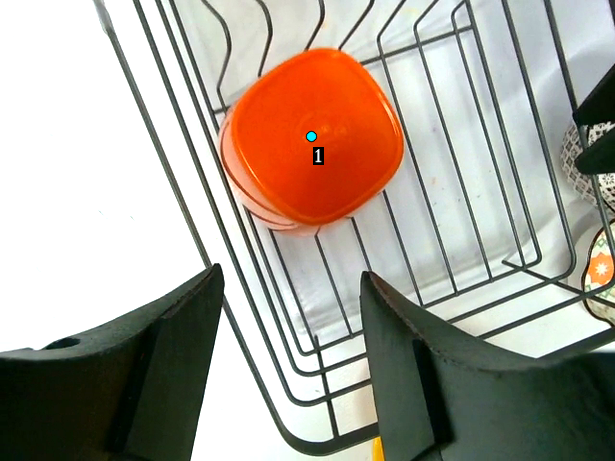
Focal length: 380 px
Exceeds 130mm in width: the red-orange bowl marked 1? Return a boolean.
False
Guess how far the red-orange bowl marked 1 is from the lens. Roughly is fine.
Approximately 196mm
